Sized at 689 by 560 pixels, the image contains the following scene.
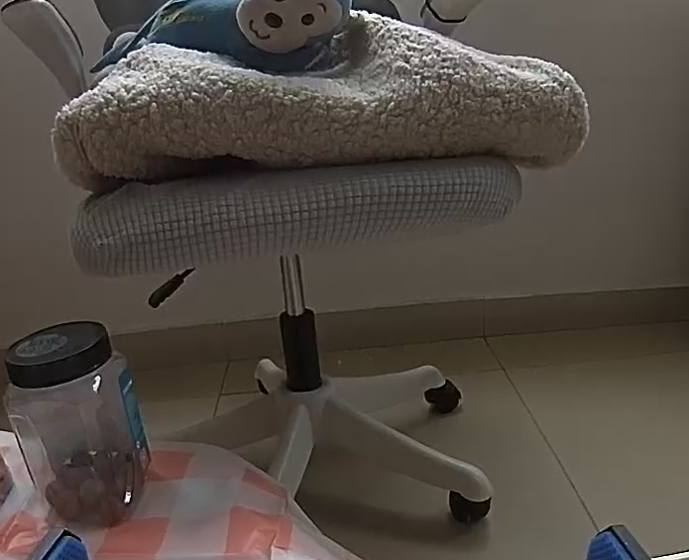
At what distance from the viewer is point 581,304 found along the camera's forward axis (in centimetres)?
139.6

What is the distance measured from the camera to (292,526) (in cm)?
46.5

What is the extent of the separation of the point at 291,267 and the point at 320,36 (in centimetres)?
33.6

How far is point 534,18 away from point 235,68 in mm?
906

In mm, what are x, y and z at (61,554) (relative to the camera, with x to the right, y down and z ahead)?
(-50, 47, 92)

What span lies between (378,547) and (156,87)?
0.63 metres

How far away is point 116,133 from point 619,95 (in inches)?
45.23

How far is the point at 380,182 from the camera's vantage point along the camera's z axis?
1.828 ft

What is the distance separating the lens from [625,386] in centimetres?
112.9

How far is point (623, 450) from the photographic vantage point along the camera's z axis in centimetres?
93.5

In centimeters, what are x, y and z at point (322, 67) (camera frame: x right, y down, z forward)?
(-2.4, -24.0, 66.0)

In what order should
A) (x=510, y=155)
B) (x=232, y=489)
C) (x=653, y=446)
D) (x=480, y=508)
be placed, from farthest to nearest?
(x=653, y=446) → (x=480, y=508) → (x=510, y=155) → (x=232, y=489)

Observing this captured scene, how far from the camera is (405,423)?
107.6 centimetres

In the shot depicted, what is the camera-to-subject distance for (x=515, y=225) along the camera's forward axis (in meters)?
1.35

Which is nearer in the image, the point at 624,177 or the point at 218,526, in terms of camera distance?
the point at 218,526

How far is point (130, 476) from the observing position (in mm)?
490

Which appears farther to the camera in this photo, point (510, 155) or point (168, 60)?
point (510, 155)

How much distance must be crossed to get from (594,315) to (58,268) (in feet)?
4.17

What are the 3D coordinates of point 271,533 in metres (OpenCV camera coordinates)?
(-0.057, 0.193, 0.437)

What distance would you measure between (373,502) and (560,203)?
827mm

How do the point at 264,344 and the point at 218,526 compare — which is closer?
the point at 218,526

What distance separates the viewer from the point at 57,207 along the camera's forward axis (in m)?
1.26

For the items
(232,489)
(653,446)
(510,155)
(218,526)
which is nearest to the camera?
(218,526)
